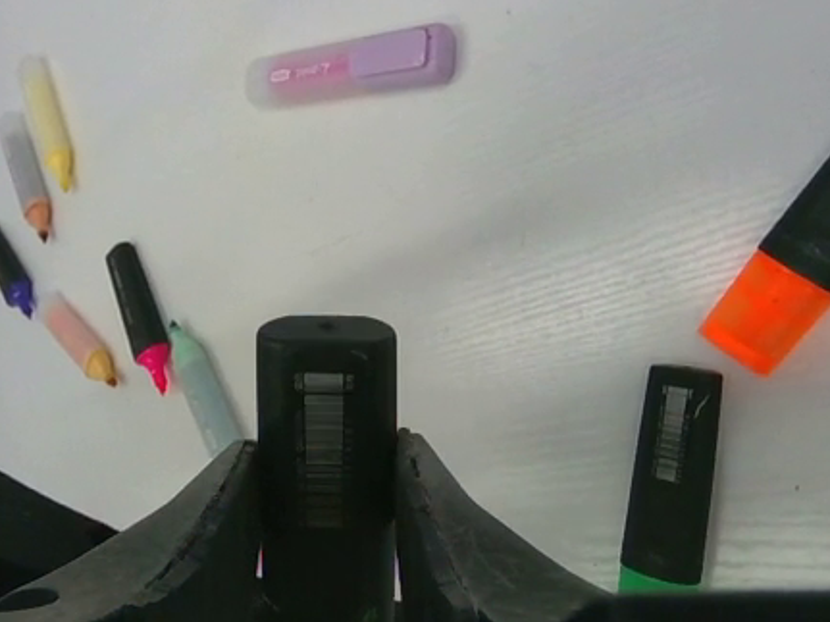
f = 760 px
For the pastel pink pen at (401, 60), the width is 23 mm.
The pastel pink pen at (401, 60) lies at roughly 310 mm from the camera.
